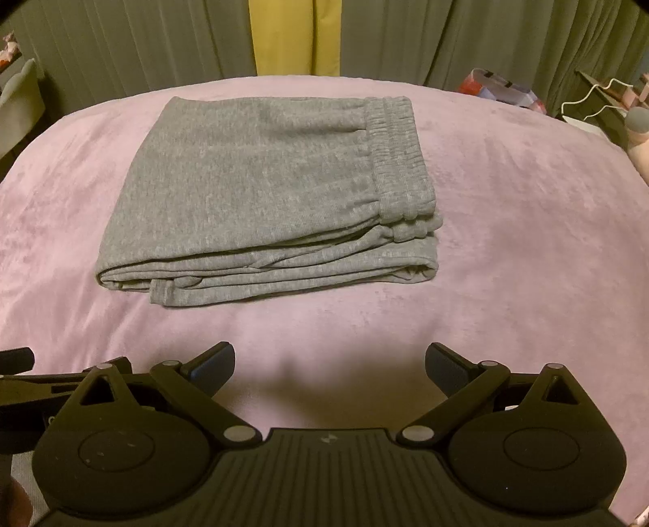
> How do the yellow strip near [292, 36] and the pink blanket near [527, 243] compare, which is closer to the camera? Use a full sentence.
Between the yellow strip near [292, 36] and the pink blanket near [527, 243], the one closer to the camera is the pink blanket.
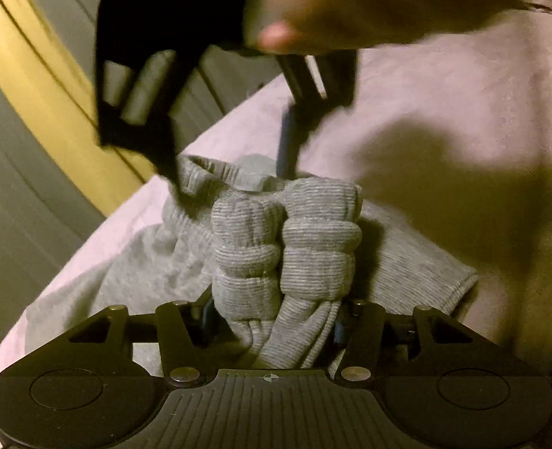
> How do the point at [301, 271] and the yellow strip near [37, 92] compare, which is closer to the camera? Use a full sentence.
Between the point at [301, 271] and the yellow strip near [37, 92], the one closer to the camera is the point at [301, 271].
